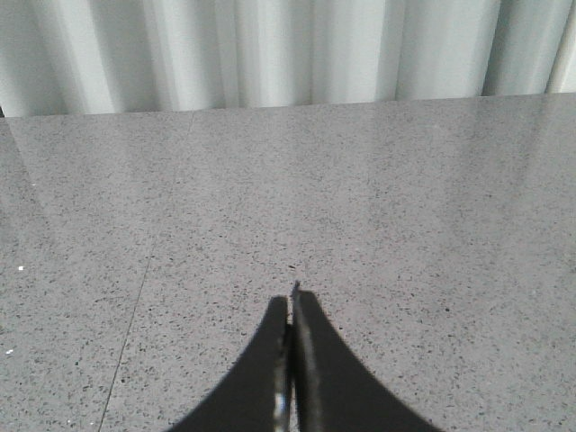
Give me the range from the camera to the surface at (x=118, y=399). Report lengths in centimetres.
The camera is 28.2 cm from the surface at (x=118, y=399).
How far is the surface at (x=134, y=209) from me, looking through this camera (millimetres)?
The camera is 455 mm from the surface at (x=134, y=209).
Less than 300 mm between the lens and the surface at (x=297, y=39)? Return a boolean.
false
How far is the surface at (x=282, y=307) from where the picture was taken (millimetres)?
Roughly 105 mm.
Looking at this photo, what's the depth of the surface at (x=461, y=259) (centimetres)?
It's about 38.3 cm away.
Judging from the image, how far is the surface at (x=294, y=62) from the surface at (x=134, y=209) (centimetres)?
33.5 cm
